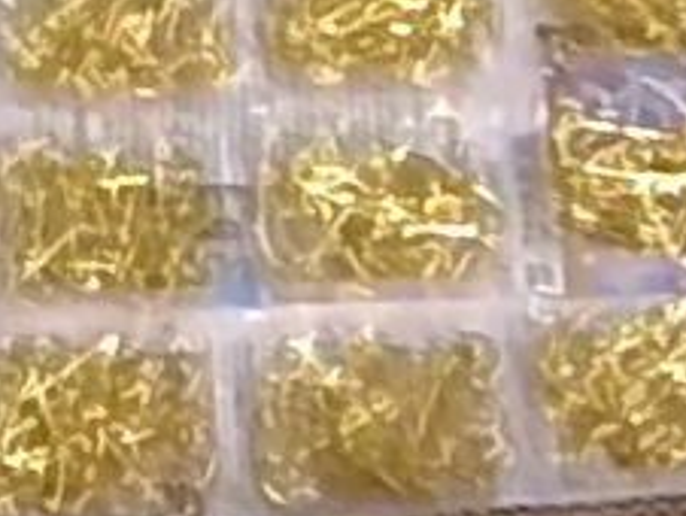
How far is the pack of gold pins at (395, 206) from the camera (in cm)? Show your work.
Opposite edges: (257, 216), (503, 216)
True size ≈ 7.3 cm
Size in pixels = 503 − 257 = 246 px
Focal length ≈ 1740 px
Depth = focal length × true size / size in pixels = 1740 × 7.3 / 246 = 51.6 cm
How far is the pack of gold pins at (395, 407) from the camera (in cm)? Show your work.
Opposite edges: (251, 420), (502, 420)
True size ≈ 7.0 cm
Size in pixels = 502 − 251 = 251 px
Depth = focal length × true size / size in pixels = 1740 × 7.0 / 251 = 48.5 cm
